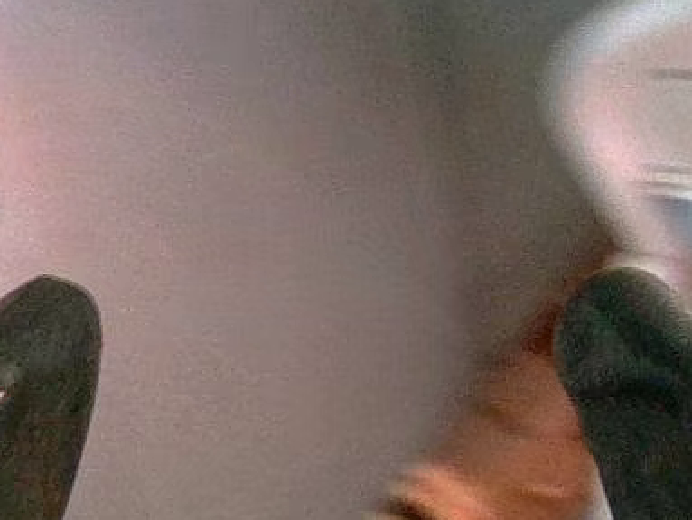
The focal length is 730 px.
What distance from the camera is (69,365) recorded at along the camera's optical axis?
82mm

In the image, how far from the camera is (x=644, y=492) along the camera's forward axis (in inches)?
3.23

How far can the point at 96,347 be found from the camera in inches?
3.76

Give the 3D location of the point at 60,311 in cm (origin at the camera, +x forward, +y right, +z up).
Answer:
(8.6, -3.4, -0.6)

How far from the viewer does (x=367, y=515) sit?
0.775m

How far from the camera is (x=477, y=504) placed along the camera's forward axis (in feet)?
2.666

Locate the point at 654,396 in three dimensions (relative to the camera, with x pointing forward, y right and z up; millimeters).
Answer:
(79, 32, -14)

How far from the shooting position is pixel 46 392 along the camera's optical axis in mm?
75

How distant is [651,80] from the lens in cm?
32.9

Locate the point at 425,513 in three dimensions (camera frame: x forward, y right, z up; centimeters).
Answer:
(90.9, 9.8, -31.5)

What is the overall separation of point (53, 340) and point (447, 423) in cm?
77.0

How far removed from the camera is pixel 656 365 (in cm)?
7.9

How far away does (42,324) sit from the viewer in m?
0.081
